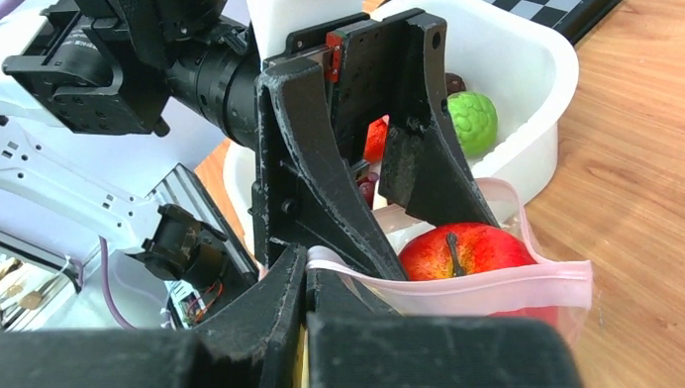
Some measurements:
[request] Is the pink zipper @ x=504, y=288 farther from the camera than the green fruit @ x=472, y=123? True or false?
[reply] False.
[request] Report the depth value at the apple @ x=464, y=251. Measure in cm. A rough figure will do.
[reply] That's 19 centimeters.
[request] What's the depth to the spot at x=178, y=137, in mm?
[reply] Roughly 824 millimeters.
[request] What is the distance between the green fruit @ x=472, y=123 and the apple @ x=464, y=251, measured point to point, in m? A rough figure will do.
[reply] Looks like 0.33 meters.
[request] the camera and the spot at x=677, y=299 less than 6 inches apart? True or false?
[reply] False.
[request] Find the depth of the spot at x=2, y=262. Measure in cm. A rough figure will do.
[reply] Depth: 92 centimeters.
